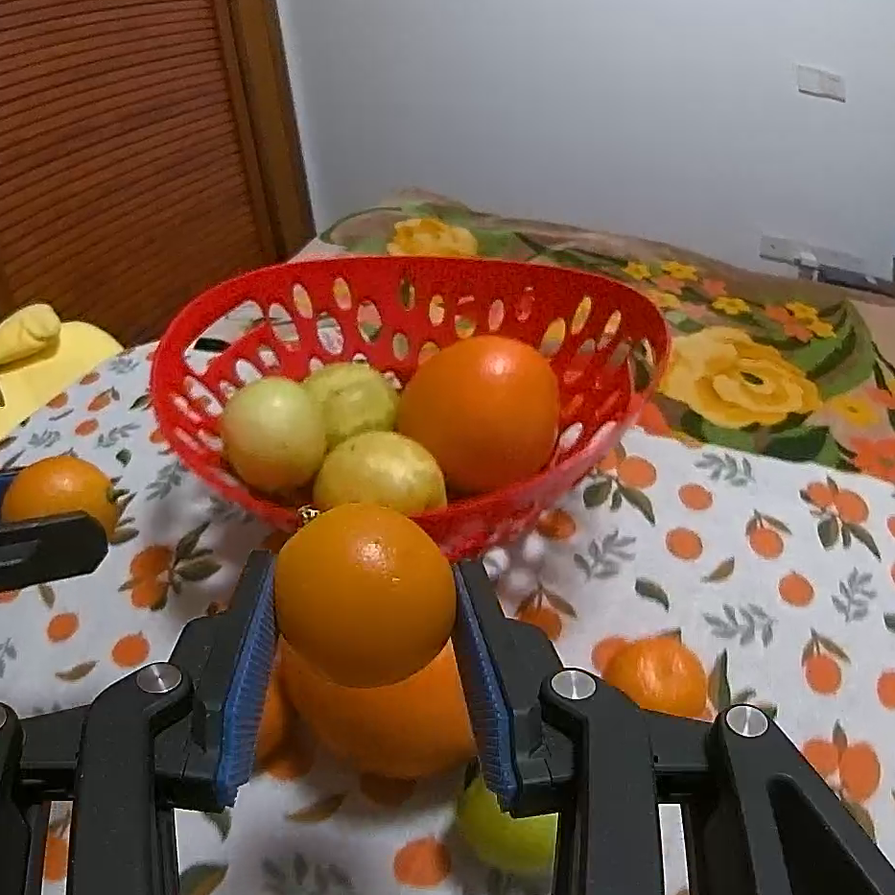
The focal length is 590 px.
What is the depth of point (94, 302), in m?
0.982
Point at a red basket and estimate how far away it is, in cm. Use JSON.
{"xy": [381, 310], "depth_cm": 37.9}
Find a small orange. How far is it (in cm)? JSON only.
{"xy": [482, 406], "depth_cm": 27.2}
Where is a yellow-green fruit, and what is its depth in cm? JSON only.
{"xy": [381, 466], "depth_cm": 25.6}
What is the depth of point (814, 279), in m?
1.561
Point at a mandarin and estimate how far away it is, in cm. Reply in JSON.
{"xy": [360, 583], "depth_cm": 10.1}
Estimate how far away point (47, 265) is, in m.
0.873
